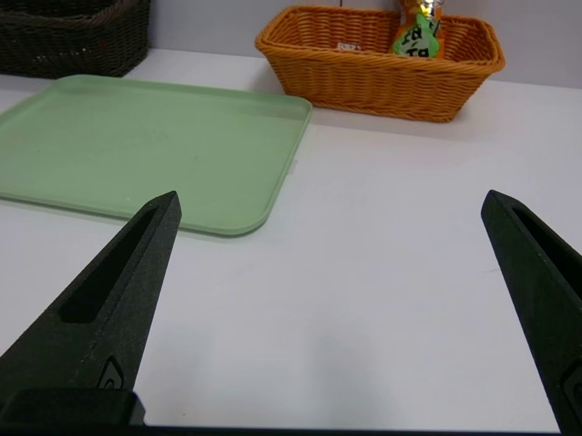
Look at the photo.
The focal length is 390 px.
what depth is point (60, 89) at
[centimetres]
57 centimetres.
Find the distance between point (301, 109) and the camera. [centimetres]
52 centimetres.
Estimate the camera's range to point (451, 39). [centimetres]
57 centimetres.
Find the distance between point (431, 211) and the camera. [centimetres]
38 centimetres.
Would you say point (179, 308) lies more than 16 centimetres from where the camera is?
Yes.
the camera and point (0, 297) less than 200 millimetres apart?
No.
